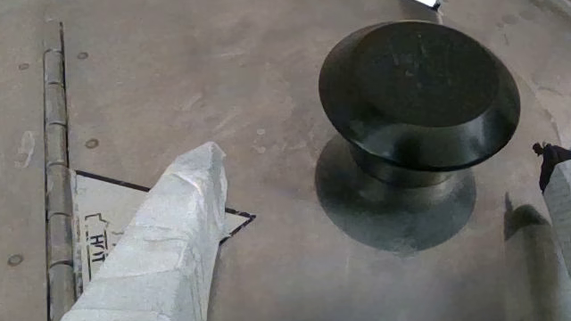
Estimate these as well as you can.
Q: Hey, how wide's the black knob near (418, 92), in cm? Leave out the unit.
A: 4.0
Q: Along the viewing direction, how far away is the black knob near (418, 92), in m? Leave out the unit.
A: 0.119
